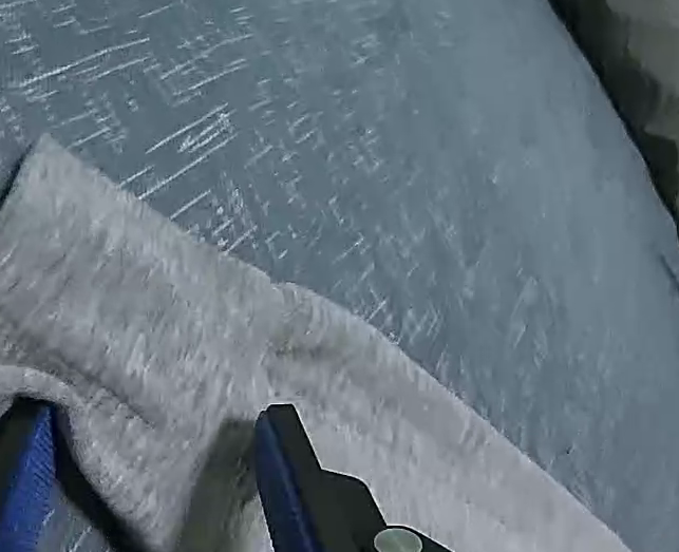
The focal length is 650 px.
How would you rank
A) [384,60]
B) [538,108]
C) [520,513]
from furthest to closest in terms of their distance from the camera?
1. [538,108]
2. [384,60]
3. [520,513]

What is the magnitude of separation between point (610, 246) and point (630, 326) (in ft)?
0.218

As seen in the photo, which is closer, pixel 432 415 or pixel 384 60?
pixel 432 415

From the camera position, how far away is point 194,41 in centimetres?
19.1

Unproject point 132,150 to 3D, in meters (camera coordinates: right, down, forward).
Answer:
(-0.051, -0.031, 0.154)

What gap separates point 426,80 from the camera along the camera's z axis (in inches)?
12.80

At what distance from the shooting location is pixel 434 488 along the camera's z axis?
18.9cm

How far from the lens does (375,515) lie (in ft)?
0.306

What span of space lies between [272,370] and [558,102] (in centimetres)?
48.3

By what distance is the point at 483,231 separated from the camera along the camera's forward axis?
303mm

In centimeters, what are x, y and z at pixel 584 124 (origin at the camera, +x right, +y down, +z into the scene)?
(24.7, -14.0, 59.5)

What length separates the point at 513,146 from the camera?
39.1 cm

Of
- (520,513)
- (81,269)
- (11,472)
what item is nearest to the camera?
(11,472)

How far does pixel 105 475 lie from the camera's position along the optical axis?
0.111 meters

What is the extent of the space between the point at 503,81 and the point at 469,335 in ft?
0.810

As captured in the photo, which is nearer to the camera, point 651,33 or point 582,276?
point 582,276

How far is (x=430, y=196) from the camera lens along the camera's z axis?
0.272 meters

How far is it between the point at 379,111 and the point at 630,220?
0.426 metres

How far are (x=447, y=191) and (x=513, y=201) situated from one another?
3.22 inches

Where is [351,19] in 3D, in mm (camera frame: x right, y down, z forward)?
(10, -118, 288)

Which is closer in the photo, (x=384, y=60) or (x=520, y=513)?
(x=520, y=513)

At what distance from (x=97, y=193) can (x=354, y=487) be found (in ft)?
0.273

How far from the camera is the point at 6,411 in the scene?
103 millimetres
